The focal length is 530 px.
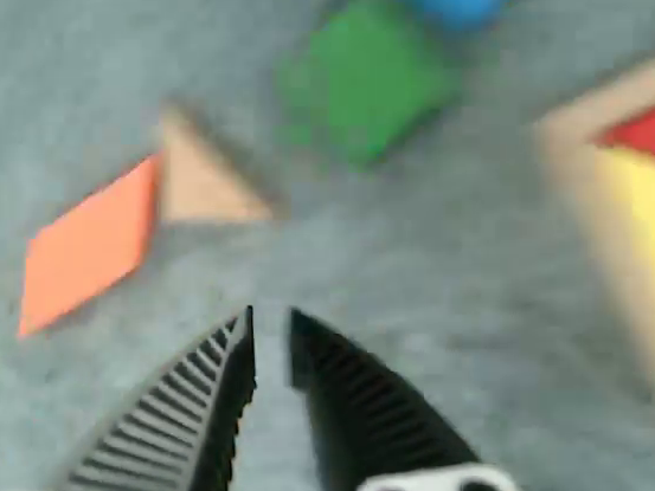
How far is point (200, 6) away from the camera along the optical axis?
6.52 inches

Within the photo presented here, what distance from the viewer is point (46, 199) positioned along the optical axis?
0.570 ft

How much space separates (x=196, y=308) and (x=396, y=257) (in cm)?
6.9

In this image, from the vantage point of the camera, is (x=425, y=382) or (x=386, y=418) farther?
(x=425, y=382)

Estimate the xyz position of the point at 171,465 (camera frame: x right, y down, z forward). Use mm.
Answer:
(-24, 33, 79)

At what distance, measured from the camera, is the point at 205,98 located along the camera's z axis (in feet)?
0.555

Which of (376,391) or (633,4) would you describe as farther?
(633,4)

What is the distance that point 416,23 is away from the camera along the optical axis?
165 mm

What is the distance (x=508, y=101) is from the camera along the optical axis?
0.168 metres

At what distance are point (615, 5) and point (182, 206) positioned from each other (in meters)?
0.143

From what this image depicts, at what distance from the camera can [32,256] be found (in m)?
0.175

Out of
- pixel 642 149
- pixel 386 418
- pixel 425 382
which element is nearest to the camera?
pixel 386 418

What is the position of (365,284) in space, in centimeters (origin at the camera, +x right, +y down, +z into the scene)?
(1.2, 1.3, 17.6)

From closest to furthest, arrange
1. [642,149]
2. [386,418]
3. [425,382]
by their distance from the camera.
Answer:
1. [386,418]
2. [642,149]
3. [425,382]

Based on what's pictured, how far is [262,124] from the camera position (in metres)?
0.170

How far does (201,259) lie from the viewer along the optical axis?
17.6cm

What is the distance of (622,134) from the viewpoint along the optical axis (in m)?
0.160

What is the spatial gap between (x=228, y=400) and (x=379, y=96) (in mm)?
100

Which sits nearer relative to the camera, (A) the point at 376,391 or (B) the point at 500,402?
(A) the point at 376,391

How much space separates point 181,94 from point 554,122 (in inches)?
4.45

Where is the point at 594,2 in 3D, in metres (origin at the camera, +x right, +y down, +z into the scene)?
(0.079, -0.072, 0.164)

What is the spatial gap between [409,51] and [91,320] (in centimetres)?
13.3

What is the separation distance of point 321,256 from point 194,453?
100 mm
